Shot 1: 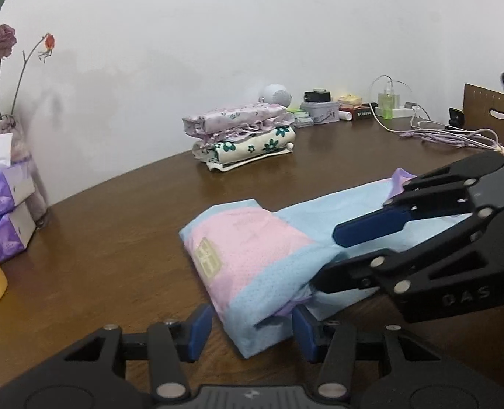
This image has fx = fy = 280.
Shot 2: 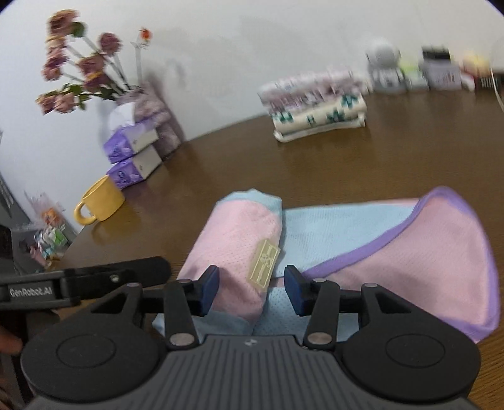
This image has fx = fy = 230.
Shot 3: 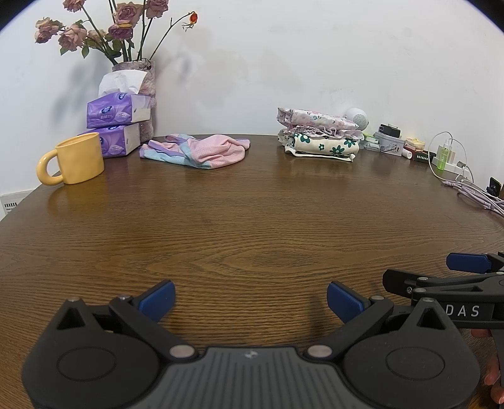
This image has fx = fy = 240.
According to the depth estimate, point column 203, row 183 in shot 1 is 44.7 centimeters from the camera.
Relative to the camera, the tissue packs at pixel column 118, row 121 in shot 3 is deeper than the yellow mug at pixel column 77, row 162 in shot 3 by 9.6 centimeters.
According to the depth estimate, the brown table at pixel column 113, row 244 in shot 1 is 31.4 centimeters from the camera.
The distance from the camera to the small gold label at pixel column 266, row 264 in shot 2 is 18.0 centimeters.
